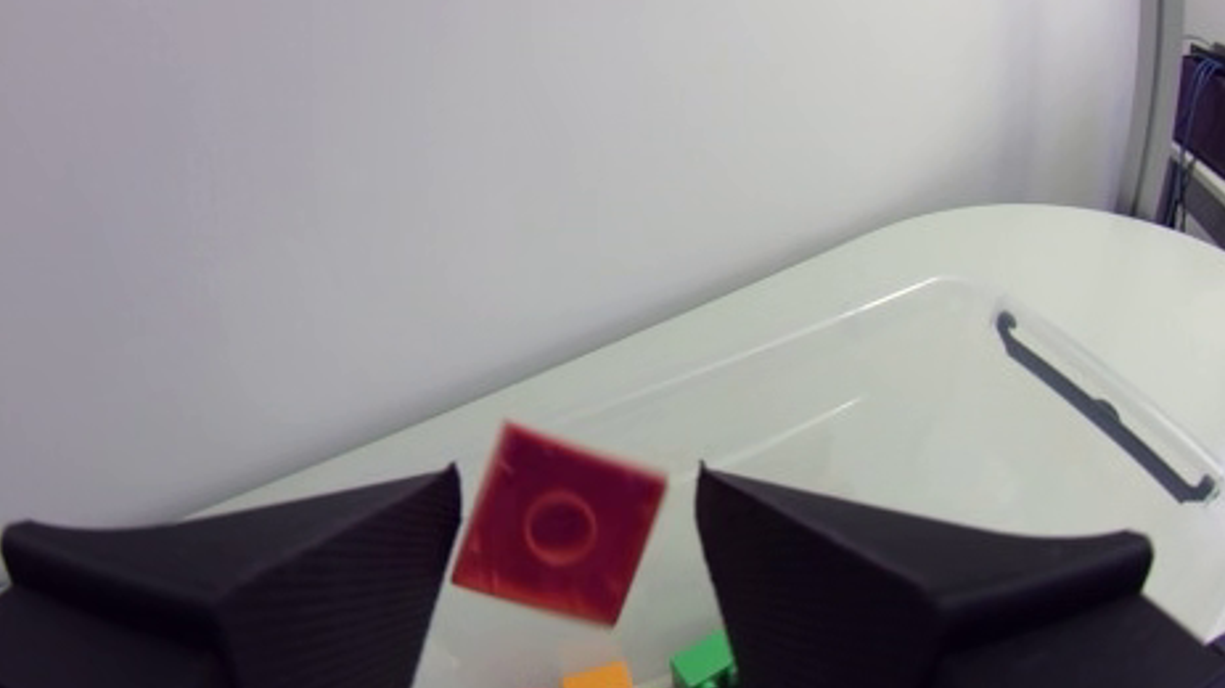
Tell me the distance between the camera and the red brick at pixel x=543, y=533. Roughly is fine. Its depth is about 99 millimeters.
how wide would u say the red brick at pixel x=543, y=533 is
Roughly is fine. Around 30 millimeters across.
